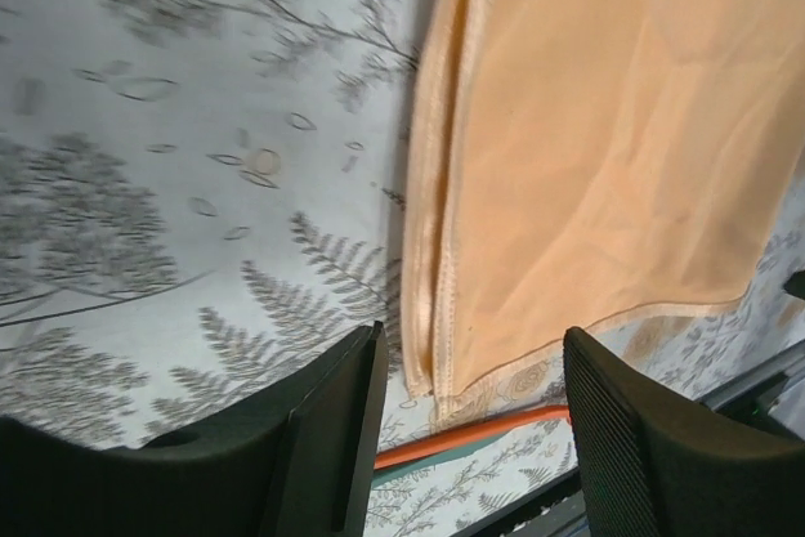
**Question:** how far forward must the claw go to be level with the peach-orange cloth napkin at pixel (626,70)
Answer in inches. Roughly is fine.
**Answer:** 4 in

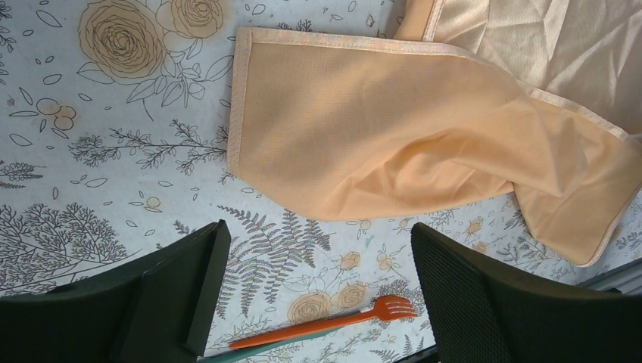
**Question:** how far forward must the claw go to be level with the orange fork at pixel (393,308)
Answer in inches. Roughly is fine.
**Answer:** 1 in

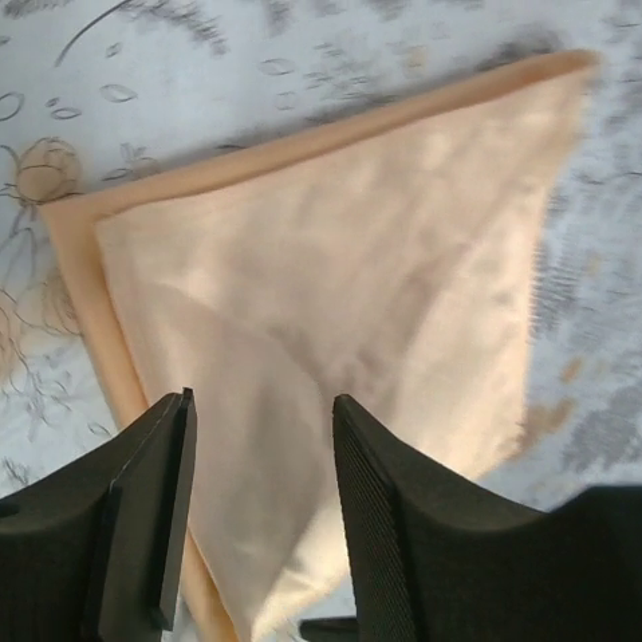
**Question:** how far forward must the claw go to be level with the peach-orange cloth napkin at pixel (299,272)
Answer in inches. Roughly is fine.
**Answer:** 3 in

